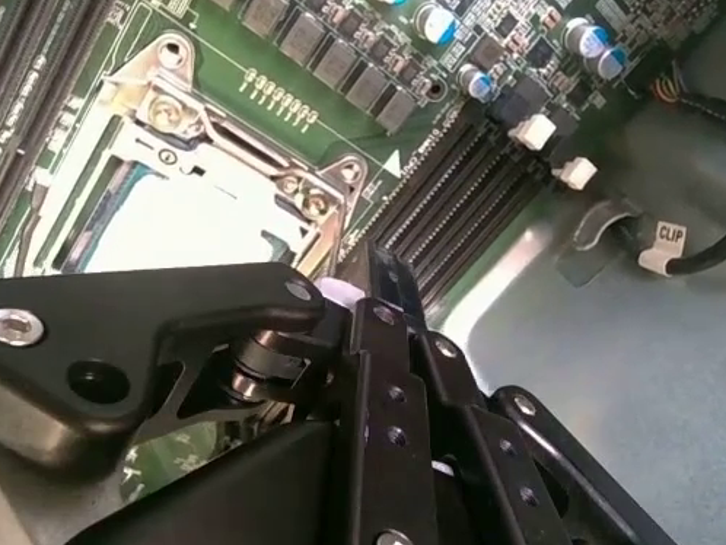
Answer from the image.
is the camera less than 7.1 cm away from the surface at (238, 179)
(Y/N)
N
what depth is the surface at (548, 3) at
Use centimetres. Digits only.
15.5
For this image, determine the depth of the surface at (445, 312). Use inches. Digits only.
8.1
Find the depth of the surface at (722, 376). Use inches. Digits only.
5.1
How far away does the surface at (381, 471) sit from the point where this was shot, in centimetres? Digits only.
7.3
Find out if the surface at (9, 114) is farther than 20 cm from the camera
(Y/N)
N
